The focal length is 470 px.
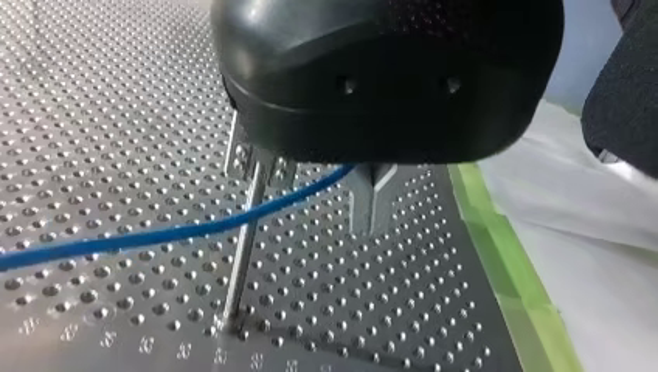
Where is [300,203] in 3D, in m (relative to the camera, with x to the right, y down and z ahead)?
(-0.029, 0.003, 0.396)

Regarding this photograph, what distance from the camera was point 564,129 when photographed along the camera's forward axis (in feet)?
2.567

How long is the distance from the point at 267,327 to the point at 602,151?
714 millimetres

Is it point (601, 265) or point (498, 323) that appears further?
point (601, 265)

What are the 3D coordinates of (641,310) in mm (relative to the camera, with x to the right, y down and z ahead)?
(263, 94, 404)

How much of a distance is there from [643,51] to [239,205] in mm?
688

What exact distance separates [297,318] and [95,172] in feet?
0.644

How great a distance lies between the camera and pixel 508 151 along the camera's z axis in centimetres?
62.5

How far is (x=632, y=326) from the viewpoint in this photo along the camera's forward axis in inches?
15.04

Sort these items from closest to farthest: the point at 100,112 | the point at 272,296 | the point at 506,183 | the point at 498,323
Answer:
1. the point at 272,296
2. the point at 498,323
3. the point at 100,112
4. the point at 506,183

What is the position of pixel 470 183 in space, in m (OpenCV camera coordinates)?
(0.147, -0.018, 0.506)

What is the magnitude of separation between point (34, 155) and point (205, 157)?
0.416ft

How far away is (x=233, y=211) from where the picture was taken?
0.363 meters

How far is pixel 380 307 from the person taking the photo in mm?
323

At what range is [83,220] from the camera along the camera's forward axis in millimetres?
315

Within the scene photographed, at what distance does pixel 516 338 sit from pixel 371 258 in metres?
0.117

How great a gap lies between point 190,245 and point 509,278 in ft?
0.832

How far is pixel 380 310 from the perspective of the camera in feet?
1.054

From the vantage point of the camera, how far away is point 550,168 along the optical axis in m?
0.625

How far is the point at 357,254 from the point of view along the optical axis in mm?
362

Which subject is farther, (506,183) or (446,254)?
(506,183)

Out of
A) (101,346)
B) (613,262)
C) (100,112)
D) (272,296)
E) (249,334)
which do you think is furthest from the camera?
(613,262)

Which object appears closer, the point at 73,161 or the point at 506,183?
the point at 73,161
